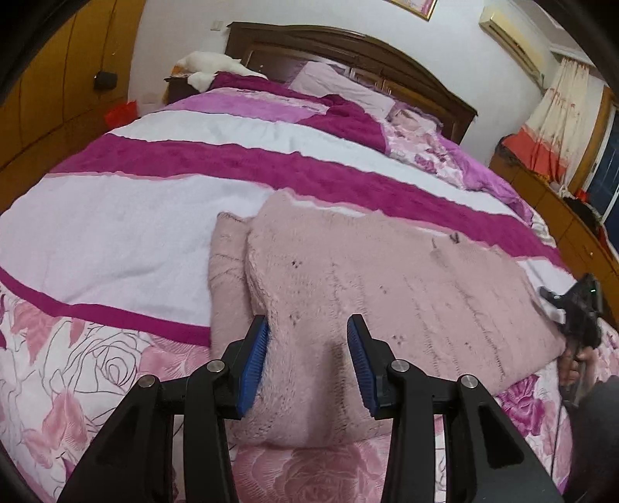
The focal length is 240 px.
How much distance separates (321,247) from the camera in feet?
0.684

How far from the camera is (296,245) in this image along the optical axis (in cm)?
20.0

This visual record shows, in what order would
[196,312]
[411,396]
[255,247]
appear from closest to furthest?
[411,396] → [196,312] → [255,247]

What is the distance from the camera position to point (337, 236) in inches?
9.06

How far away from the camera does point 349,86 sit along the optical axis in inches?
49.71

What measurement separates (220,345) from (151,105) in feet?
7.525

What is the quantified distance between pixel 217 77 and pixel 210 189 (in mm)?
1380

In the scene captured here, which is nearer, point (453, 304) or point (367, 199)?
point (453, 304)

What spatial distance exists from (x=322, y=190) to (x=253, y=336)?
26.9cm

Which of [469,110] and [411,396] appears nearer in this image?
[411,396]

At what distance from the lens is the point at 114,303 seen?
0.128m

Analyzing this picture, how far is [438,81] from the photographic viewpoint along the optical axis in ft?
4.188

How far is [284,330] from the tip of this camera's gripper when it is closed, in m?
0.016

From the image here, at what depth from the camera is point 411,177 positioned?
19.84 inches

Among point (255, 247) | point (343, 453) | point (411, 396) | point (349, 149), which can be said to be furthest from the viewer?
point (349, 149)

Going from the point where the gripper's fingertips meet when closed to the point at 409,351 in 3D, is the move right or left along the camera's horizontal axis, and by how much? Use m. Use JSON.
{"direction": "right", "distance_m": 0.070}

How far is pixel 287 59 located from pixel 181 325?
1771mm

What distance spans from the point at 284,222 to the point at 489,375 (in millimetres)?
235

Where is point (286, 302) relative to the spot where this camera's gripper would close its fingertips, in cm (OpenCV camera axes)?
(-1.4, -0.7, 2.1)

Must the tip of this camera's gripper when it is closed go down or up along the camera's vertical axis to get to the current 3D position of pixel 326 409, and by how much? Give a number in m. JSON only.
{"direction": "down", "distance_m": 0.046}

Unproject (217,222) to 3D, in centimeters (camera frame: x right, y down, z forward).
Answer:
(-8.3, -3.3, 20.4)

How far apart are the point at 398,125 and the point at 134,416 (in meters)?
1.275

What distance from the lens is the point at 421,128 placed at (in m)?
0.868

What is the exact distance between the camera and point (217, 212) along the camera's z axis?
22.5 centimetres

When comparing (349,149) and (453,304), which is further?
(349,149)

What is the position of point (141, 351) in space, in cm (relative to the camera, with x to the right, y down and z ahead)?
(-10.6, 5.8, 11.4)

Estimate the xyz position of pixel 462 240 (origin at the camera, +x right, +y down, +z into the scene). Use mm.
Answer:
(245, -30, 324)
